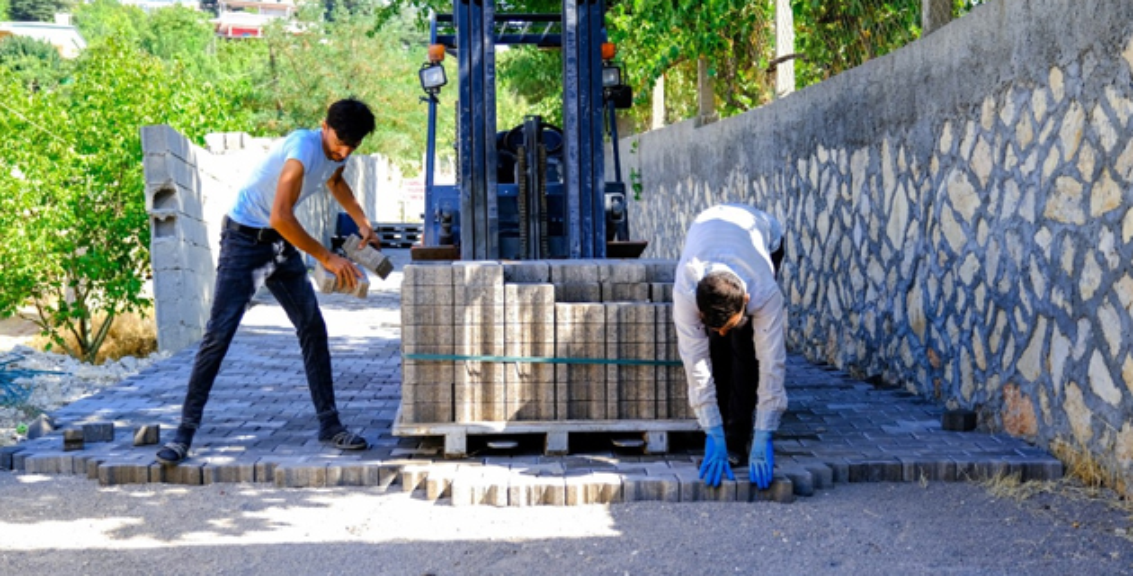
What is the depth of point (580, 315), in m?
6.281
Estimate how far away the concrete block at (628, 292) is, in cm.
642.6
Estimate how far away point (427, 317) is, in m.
6.230
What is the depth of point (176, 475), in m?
6.039
